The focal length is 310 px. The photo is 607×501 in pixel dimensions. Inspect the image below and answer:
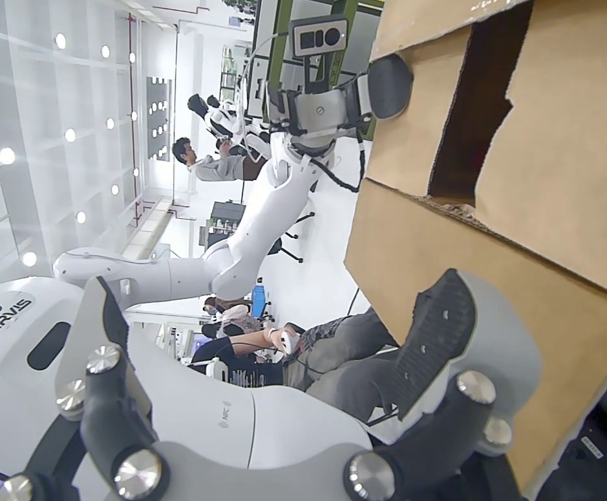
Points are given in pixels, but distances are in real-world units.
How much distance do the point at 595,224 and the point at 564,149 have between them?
4.2cm

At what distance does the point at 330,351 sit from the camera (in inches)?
41.37

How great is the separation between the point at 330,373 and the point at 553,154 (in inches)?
38.20

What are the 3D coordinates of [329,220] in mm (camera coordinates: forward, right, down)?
(2941, 213, -268)

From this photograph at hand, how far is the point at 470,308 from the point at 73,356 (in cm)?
10.9

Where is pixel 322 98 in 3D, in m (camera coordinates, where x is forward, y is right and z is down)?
(0.352, 0.019, -0.169)

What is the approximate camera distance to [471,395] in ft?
0.220

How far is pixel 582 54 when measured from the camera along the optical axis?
0.488ft

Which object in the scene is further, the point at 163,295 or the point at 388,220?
the point at 163,295

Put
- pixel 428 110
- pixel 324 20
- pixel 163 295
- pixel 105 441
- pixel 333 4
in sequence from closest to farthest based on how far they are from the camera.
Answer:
pixel 105 441
pixel 428 110
pixel 324 20
pixel 163 295
pixel 333 4

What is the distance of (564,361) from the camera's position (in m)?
0.148

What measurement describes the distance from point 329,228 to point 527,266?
9.025 feet

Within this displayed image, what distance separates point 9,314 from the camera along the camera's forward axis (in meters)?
0.290

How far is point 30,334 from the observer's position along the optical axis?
0.291m

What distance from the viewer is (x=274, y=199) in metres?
0.549

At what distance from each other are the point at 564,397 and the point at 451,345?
0.119 m

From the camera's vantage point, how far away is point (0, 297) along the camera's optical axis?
303 mm

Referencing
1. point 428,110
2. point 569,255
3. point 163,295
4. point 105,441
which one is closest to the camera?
point 105,441

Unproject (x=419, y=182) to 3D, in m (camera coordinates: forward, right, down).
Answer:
(0.291, 0.102, -0.061)

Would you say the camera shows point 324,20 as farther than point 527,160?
Yes

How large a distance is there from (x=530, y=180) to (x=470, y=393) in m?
0.152

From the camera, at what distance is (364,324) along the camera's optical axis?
1007 mm

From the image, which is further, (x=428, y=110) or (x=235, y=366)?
(x=235, y=366)
